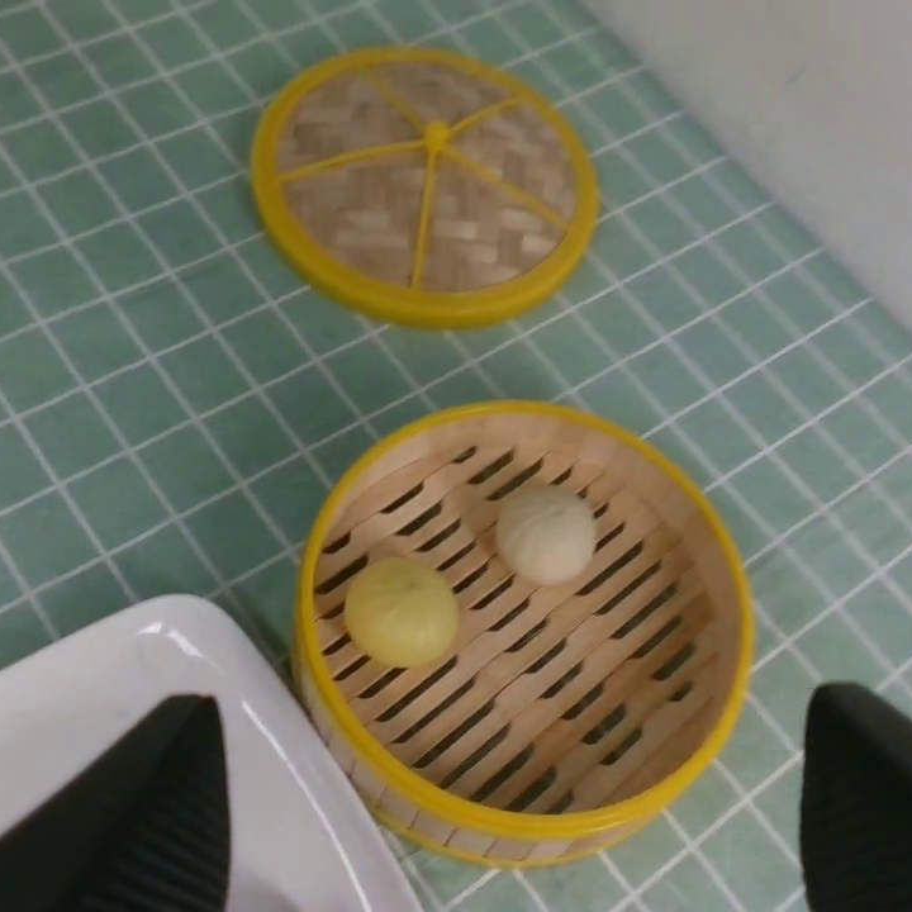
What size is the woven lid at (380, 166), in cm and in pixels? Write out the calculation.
Actual span ≈ 22.1 cm
Edge pixels: (268, 110), (574, 263)
Span in pixels = sqrt((574 - 268)^2 + (263 - 110)^2) = 342 px
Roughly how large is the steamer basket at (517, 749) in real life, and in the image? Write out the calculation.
Actual span ≈ 22.2 cm
Edge pixels: (386, 440), (654, 815)
Span in pixels = sqrt((654 - 386)^2 + (815 - 440)^2) = 461 px
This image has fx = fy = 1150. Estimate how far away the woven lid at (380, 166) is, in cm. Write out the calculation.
Distance from the camera = focal length * actual span / span in pixels = 1150 * 22.1 / 342 = 74.3 cm
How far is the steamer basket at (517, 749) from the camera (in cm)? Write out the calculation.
Distance from the camera = focal length * actual span / span in pixels = 1150 * 22.2 / 461 = 55.4 cm
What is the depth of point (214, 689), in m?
0.558
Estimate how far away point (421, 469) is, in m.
0.617
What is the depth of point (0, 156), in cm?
71.4
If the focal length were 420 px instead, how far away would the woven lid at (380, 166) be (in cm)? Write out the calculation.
Distance from the camera = focal length * actual span / span in pixels = 420 * 22.1 / 342 = 27.1 cm
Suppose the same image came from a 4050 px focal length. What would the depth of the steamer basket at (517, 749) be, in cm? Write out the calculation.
Distance from the camera = focal length * actual span / span in pixels = 4050 * 22.2 / 461 = 195.0 cm
